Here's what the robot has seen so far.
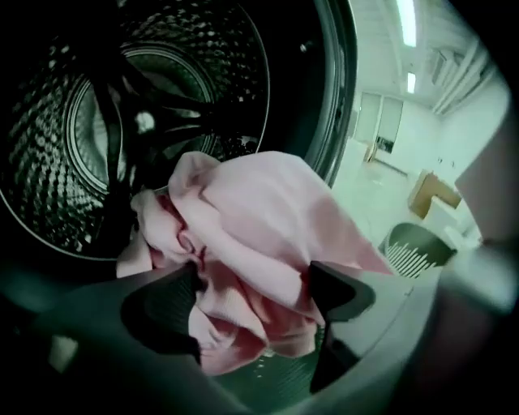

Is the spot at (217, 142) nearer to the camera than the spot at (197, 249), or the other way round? The spot at (197, 249).
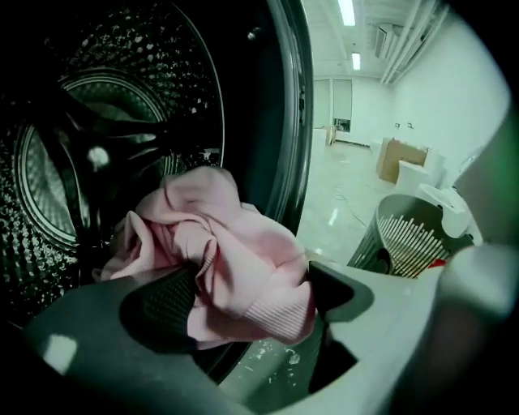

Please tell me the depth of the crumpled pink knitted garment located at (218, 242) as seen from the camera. Approx. 7 centimetres.
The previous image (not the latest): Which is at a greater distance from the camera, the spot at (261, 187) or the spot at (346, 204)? The spot at (346, 204).
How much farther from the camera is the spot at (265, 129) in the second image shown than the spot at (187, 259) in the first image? 2 centimetres.
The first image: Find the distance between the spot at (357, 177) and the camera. Approx. 186 centimetres.
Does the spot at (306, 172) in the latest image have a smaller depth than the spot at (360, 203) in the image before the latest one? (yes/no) Yes.
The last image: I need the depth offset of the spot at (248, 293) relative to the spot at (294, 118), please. Approx. -5 centimetres.
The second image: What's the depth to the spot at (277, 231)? Approx. 8 centimetres.
